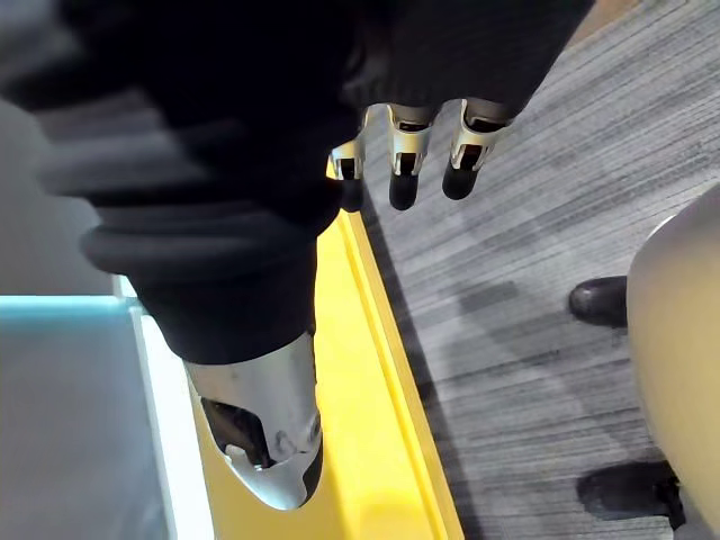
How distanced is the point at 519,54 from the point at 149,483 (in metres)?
1.037

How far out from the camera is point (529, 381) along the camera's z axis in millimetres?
544

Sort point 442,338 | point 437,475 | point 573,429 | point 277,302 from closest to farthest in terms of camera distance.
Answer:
point 277,302
point 437,475
point 573,429
point 442,338

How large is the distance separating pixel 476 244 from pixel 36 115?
61.7 cm

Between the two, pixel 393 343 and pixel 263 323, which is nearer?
pixel 263 323

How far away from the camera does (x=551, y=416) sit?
1.720 ft

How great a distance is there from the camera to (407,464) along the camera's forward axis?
425 millimetres

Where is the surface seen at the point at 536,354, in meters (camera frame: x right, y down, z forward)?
(0.292, 0.117, 0.542)

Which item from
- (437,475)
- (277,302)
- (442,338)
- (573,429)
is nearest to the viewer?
(277,302)

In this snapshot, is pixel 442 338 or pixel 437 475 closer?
pixel 437 475

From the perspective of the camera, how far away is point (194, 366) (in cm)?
6.5

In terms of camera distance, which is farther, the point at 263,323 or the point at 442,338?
the point at 442,338

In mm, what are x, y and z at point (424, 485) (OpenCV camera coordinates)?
(88, 247, 412)

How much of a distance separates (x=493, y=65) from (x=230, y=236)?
60 millimetres

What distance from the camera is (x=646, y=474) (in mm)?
459

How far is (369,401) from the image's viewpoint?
45.7cm

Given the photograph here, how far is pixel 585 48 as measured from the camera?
538mm

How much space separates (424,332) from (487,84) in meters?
0.590

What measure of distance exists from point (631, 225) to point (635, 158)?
0.327ft

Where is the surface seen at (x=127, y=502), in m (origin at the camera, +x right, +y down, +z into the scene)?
(-0.499, 0.493, 0.751)

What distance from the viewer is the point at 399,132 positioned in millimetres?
134

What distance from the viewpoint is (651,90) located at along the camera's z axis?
0.491m

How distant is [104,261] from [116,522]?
0.960 metres
